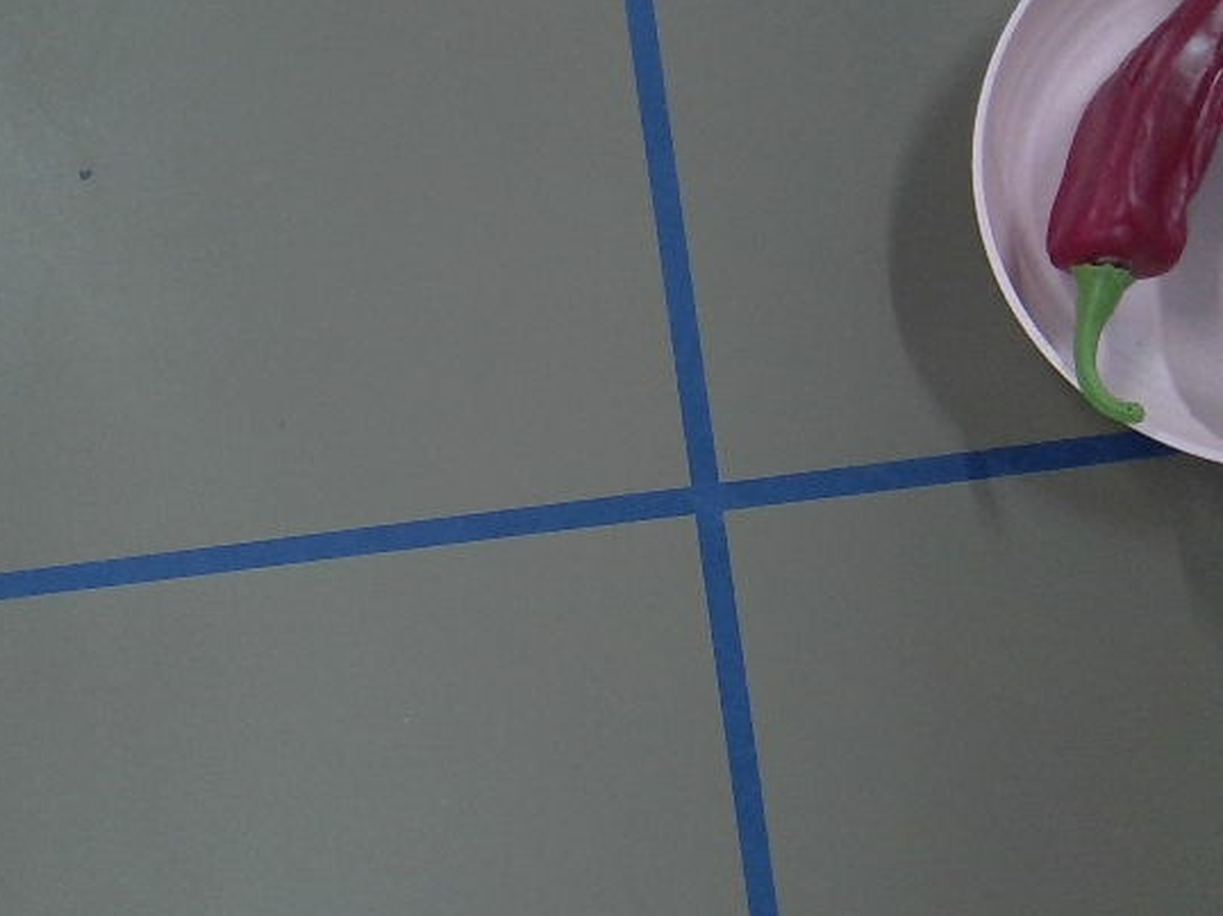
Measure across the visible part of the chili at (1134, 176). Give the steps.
Actual span ≈ 12.9 cm
Opposite edges: (1080, 384), (1180, 3)
Span in the image = √((1180 − 1080)² + (384 − 3)²) = 394 px
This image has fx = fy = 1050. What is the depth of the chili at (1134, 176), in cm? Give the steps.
Distance = focal length × actual span ÷ span in the image = 1050 × 12.9 ÷ 394 = 34.4 cm
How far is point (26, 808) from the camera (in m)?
0.405
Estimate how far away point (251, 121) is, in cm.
40.2
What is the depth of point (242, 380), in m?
0.400
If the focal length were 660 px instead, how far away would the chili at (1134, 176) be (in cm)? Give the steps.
Distance = focal length × actual span ÷ span in the image = 660 × 12.9 ÷ 394 = 21.6 cm
